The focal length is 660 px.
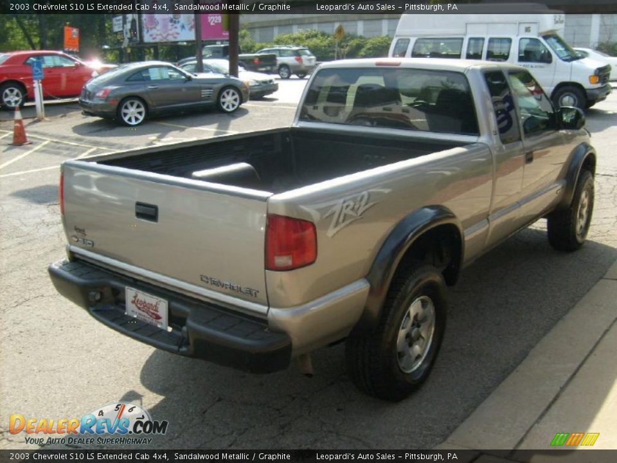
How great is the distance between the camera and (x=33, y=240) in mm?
6625

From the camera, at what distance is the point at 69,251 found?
3.87 metres

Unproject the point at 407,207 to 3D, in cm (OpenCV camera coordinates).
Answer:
(53, -13, 352)

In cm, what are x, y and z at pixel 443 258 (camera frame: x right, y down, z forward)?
(84, 17, 407)

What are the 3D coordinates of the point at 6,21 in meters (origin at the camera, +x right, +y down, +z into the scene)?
(-18.48, -12.85, 40.19)

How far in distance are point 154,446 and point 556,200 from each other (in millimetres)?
3933

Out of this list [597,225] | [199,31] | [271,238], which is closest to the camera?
[271,238]

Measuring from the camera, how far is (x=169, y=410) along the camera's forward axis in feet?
11.9

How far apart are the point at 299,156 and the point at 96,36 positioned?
42.2 meters

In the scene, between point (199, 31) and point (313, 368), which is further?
point (199, 31)

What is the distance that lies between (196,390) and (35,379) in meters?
1.01

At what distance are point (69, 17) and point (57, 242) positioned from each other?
39355 millimetres

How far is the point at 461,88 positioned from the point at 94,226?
104 inches

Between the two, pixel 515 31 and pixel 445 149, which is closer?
pixel 445 149

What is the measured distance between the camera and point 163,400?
147 inches

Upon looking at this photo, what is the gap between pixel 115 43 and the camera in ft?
145

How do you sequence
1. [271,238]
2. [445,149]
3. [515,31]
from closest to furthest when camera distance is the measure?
[271,238] < [445,149] < [515,31]

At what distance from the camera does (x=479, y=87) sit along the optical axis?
450 centimetres

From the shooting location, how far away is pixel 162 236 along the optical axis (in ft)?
10.8

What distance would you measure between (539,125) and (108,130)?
11.7 metres

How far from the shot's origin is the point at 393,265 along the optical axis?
3.35 metres

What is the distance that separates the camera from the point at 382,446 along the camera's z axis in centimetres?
327
